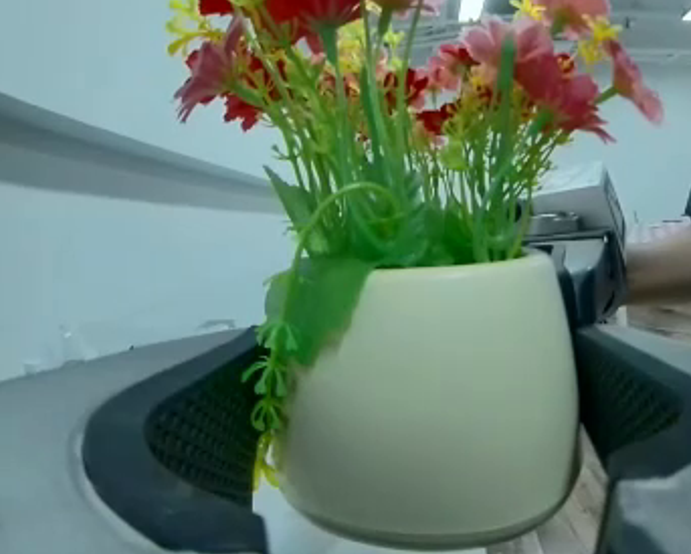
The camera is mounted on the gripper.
<question>Give the depth of pixel column 158, row 201 relative to the camera. (in m)</question>
<answer>1.15 m</answer>
<question>Give the depth of pixel column 498, row 11 relative to the camera. (in m)</question>
<answer>2.02 m</answer>
<question>Give the depth of pixel column 160, row 247 relative to the camera. (in m)</question>
<answer>1.17 m</answer>
<question>Give the depth of pixel column 162, row 273 relative to the camera. (in m)</question>
<answer>1.18 m</answer>
<question>Give the depth of pixel column 172, row 290 relative to the camera. (in m)</question>
<answer>1.23 m</answer>
<question>Give the depth of pixel column 205, row 219 relative to the camera. (in m)</question>
<answer>1.42 m</answer>
